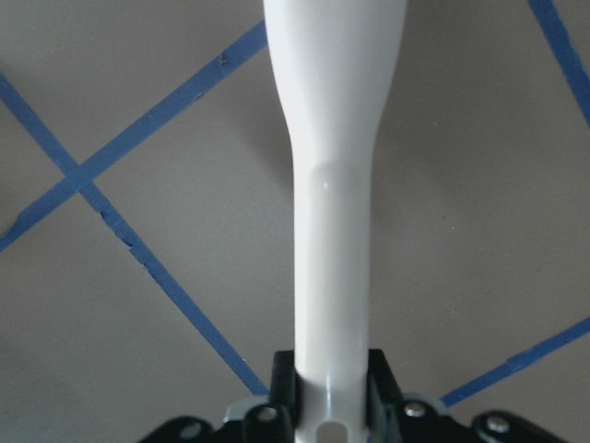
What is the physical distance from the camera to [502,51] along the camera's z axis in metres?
0.203

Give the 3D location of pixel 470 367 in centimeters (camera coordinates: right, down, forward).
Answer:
(10.3, 9.0, 25.7)

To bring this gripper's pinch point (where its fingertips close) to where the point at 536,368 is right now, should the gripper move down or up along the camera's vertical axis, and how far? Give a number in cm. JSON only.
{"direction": "down", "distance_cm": 3.1}

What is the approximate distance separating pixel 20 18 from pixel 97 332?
170 millimetres

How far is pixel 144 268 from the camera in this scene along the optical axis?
0.239 metres

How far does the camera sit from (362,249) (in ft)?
0.423

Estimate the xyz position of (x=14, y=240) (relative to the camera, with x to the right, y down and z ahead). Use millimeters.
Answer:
(-158, 12, 234)

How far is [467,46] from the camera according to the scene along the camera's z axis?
7.99 inches

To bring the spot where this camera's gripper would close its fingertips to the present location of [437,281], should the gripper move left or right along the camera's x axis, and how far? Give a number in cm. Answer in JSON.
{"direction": "right", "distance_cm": 6.6}

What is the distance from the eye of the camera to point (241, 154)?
0.219m

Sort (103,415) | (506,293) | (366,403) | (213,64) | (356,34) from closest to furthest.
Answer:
(356,34) → (366,403) → (213,64) → (506,293) → (103,415)

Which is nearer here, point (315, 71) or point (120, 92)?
point (315, 71)

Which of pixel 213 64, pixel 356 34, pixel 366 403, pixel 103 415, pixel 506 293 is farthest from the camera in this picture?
pixel 103 415

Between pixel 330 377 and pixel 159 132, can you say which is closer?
pixel 330 377

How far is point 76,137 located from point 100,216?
1.69 inches

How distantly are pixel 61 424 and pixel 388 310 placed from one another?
222 millimetres

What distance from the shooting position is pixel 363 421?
0.136 meters

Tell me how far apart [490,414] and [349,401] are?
4.1 centimetres

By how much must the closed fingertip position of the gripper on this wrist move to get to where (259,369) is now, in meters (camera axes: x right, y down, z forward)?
(-0.036, 0.032, 0.100)

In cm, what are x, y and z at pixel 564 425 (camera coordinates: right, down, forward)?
(16.8, 13.2, 26.9)

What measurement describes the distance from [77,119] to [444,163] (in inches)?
7.38

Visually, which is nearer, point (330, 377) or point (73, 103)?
point (330, 377)

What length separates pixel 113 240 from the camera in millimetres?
234

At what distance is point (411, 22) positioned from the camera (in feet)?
0.657

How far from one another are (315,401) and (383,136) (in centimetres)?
13.5

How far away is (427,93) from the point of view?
0.210 m

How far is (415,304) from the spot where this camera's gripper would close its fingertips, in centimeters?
10.2
